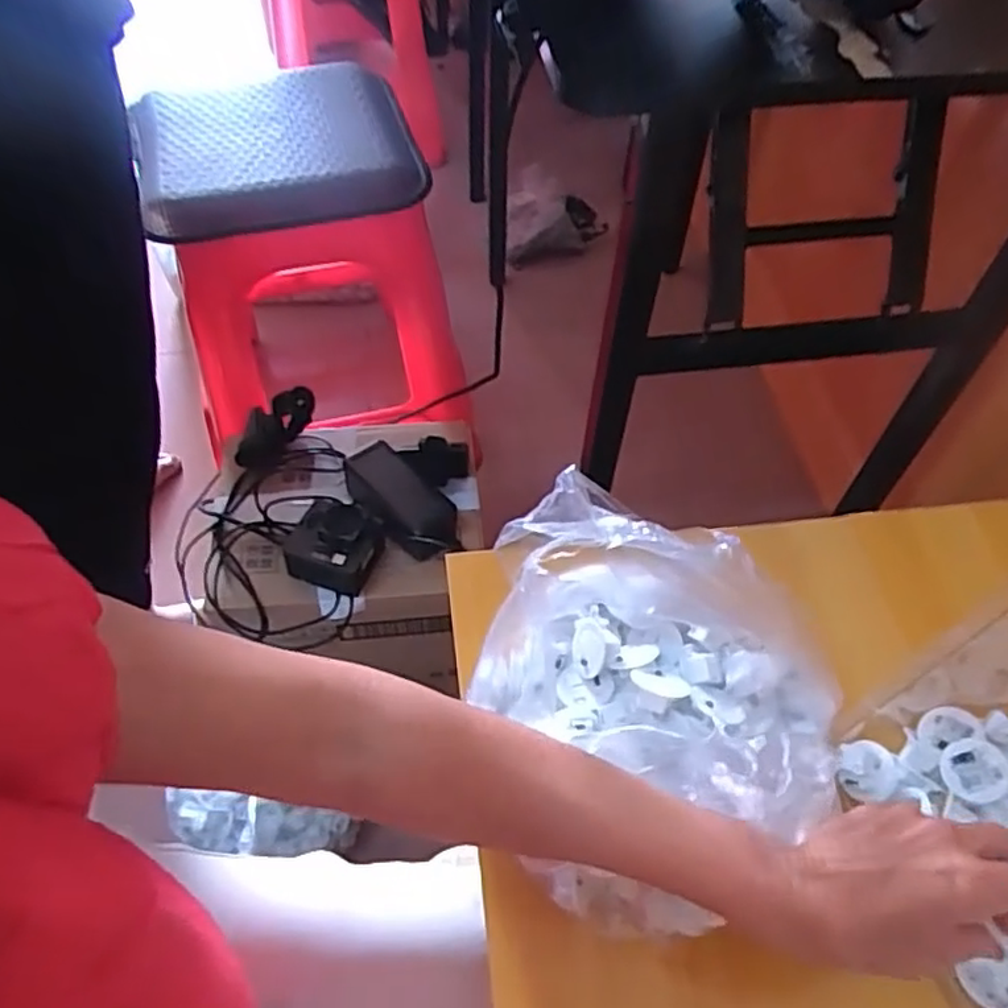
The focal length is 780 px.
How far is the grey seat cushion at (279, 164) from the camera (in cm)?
94.2
